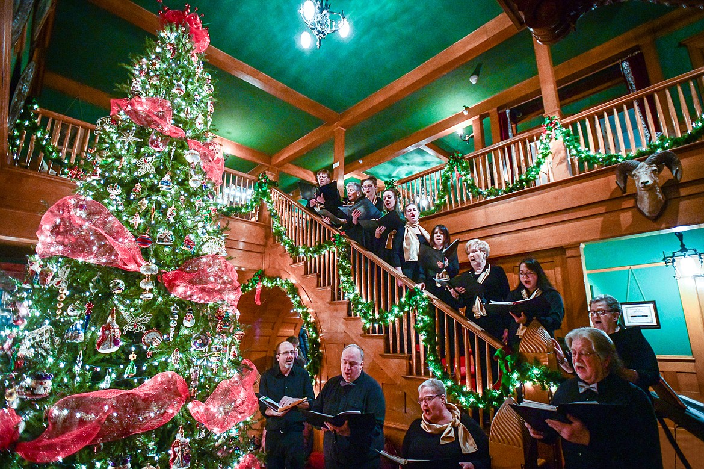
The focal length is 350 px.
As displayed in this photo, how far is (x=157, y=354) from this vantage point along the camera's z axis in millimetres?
2053

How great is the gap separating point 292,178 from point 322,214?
7112 millimetres

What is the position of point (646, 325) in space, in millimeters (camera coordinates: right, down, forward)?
(5782, 1784, 6914)

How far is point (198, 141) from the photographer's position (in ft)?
8.70

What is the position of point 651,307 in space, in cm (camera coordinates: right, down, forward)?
(588, 143, 690)

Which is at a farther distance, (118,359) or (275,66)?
(275,66)

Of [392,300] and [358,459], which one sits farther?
[392,300]

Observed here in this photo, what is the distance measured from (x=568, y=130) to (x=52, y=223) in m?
6.03

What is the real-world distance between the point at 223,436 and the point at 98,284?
119 centimetres

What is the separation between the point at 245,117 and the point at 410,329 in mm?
7260

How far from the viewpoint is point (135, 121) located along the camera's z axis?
7.64ft

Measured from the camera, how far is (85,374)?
1879mm

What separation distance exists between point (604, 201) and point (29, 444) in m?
6.03

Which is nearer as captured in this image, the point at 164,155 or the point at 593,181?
the point at 164,155

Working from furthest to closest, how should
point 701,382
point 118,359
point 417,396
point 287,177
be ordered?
point 287,177
point 701,382
point 417,396
point 118,359

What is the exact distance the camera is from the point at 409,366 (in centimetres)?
387

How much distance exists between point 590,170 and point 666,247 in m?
3.55

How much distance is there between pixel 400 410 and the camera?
3.86 meters

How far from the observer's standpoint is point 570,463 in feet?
6.84

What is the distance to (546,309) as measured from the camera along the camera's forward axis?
3.15m

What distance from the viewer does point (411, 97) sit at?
27.4 ft

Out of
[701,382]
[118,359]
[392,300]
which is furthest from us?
[701,382]

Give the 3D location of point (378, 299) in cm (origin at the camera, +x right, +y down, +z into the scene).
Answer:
(36, 88, 476)
